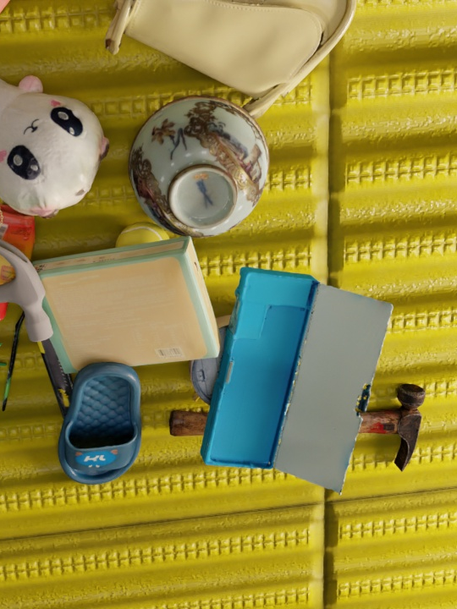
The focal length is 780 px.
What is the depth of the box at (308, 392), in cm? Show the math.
Opposite edges: (311, 276), (262, 468)
Physical size parallel to the image plane ≈ 23.2 cm
Size in pixels = √((311 − 262)² + (468 − 276)²) = 198 px
Distance from the camera = focal length × physical size ÷ size in pixels = 780 × 23.2 ÷ 198 = 91.4 cm
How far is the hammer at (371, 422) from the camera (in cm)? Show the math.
Opposite edges: (171, 412), (415, 449)
Physical size parallel to the image plane ≈ 32.2 cm
Size in pixels = √((415 − 171)² + (449 − 412)²) = 247 px
Distance from the camera = focal length × physical size ÷ size in pixels = 780 × 32.2 ÷ 247 = 101.7 cm
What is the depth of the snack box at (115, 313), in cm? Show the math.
Opposite edges: (50, 319), (208, 294)
Physical size parallel to the image plane ≈ 18.3 cm
Size in pixels = √((208 − 50)² + (319 − 294)²) = 160 px
Distance from the camera = focal length × physical size ÷ size in pixels = 780 × 18.3 ÷ 160 = 89.2 cm
